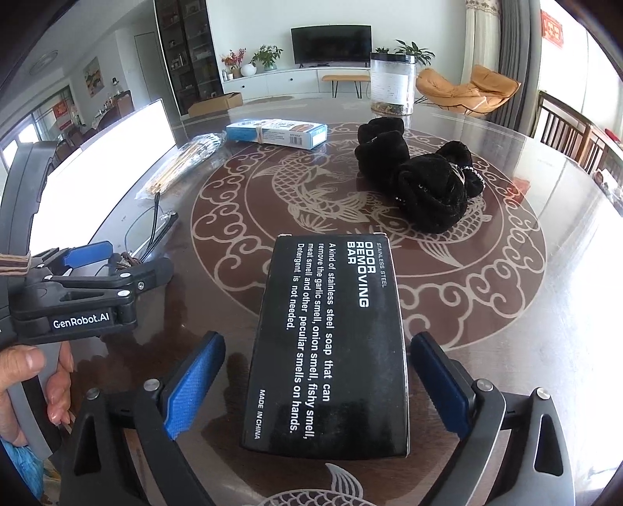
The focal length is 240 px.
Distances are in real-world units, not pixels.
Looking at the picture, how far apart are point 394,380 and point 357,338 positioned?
22mm

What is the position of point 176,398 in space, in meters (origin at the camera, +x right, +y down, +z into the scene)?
(-0.046, 0.043, 0.060)

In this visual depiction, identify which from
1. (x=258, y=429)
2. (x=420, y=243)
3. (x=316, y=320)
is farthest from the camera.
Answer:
(x=420, y=243)

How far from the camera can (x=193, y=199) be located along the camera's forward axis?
218mm

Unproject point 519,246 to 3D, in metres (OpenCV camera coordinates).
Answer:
(0.176, -0.017, 0.151)

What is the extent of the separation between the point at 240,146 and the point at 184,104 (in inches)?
135.06

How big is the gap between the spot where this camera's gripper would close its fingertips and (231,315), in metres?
0.052

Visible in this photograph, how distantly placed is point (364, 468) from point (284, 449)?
4.8cm

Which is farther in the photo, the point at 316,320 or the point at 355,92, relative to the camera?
the point at 355,92

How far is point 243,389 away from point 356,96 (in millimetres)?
2807

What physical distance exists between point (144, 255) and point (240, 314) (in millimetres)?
110

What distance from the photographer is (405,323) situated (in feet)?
0.410

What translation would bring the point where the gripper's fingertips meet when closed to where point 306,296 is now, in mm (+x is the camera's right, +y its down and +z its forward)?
(-5, -24, -26)

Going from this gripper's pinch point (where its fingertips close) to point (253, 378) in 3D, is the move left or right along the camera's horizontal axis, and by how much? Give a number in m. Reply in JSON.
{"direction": "left", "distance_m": 0.024}

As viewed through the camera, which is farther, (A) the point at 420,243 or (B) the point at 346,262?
(A) the point at 420,243

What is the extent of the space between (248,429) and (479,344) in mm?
127

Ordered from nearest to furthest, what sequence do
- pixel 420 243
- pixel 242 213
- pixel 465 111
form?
pixel 420 243 → pixel 242 213 → pixel 465 111

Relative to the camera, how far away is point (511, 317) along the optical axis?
0.116 m

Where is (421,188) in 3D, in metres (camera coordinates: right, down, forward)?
(0.075, -0.056, 0.152)

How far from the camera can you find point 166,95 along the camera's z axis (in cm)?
268.7

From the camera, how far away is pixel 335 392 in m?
0.077

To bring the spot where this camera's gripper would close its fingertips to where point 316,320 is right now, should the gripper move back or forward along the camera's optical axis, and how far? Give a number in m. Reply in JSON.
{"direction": "back", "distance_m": 0.034}

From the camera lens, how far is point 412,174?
152mm

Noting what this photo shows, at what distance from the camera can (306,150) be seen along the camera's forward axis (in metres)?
0.261

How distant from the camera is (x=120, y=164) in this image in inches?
9.34

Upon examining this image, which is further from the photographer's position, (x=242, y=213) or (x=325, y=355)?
(x=242, y=213)

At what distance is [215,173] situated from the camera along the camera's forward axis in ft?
0.811
